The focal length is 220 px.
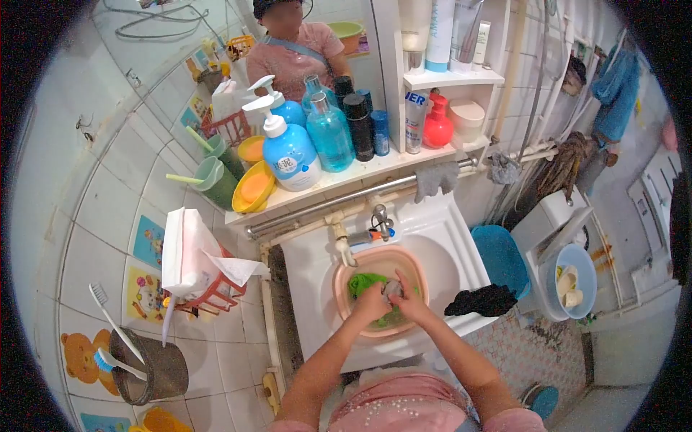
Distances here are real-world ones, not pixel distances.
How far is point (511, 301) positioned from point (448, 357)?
12.07 inches

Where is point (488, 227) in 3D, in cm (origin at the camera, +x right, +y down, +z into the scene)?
(76.0, -0.2, 104.0)

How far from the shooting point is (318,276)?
26.75 inches

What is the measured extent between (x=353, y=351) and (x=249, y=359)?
292mm

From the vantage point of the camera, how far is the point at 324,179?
0.425 meters

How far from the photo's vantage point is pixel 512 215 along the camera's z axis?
3.233 feet

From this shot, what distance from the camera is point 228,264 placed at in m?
0.259

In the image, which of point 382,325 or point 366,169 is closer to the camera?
point 366,169

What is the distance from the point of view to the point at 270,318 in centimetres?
53.9

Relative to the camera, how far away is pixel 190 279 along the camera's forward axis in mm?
200

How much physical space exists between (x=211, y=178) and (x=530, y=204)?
4.380ft

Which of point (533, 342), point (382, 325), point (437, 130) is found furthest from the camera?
point (533, 342)

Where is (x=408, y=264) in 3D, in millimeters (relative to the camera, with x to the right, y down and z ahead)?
(184, 111, 670)

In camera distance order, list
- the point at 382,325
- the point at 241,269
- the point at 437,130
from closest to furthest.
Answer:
the point at 241,269
the point at 437,130
the point at 382,325

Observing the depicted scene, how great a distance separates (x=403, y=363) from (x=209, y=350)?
46.8 cm

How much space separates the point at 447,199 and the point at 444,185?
19.3 cm

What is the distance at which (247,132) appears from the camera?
0.549 meters

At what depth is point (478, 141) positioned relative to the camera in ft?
1.301

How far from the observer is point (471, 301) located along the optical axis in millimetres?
546

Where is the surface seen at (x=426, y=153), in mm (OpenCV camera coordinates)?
(153, -149, 408)

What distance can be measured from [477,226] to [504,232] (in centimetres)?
19.0

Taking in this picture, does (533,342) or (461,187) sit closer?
(461,187)

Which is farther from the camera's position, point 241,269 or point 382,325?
point 382,325
